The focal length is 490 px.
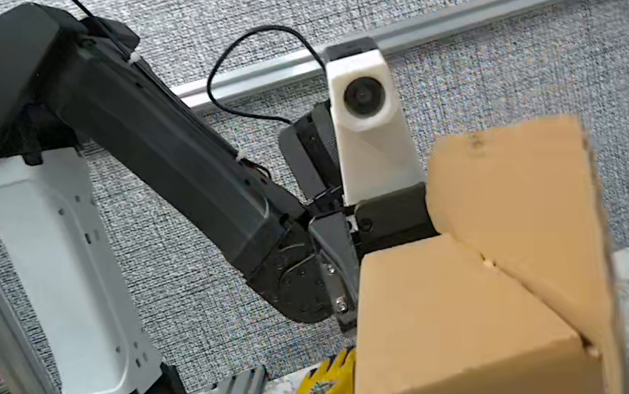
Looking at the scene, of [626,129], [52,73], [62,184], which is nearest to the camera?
[52,73]

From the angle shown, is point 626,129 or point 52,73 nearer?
point 52,73

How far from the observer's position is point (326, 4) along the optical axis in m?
0.751

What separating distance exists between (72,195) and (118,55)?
10.8cm

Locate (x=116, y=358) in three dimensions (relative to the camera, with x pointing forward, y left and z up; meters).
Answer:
(0.449, 0.154, -0.127)

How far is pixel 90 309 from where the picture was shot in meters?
0.443

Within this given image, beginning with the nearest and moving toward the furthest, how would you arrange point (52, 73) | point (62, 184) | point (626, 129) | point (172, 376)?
point (52, 73) < point (62, 184) < point (172, 376) < point (626, 129)

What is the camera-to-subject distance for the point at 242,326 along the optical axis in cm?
80.5

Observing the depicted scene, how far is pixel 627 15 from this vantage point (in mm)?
722

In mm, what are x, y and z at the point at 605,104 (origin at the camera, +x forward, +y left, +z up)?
(739, -477, 146)

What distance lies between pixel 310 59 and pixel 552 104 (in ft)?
1.244

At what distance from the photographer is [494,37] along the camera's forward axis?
2.424ft

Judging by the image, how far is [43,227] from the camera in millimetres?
434

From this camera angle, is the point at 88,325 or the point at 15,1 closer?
the point at 88,325

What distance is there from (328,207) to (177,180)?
0.111m

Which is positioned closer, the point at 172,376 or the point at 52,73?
the point at 52,73

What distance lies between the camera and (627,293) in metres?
0.561

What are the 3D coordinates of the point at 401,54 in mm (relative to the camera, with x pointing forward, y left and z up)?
(751, -135, 196)

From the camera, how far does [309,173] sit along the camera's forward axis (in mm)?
382

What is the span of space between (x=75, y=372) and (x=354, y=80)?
34.2 centimetres

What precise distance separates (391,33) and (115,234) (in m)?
0.477

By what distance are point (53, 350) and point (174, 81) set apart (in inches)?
16.34

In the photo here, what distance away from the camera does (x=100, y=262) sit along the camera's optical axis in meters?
0.454
